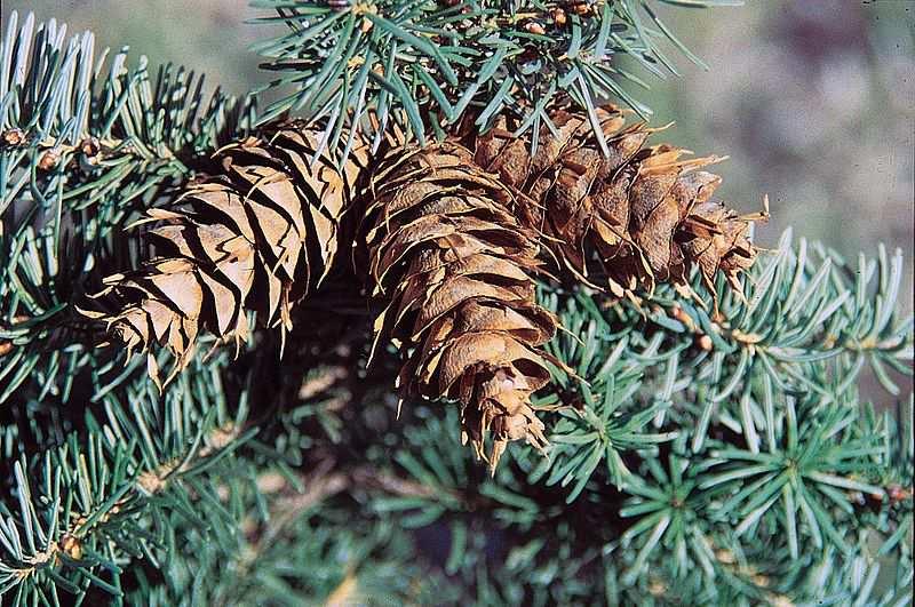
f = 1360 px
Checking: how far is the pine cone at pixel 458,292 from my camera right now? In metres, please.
0.244 m

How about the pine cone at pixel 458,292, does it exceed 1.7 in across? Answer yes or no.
no

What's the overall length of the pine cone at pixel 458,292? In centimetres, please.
6.0 cm

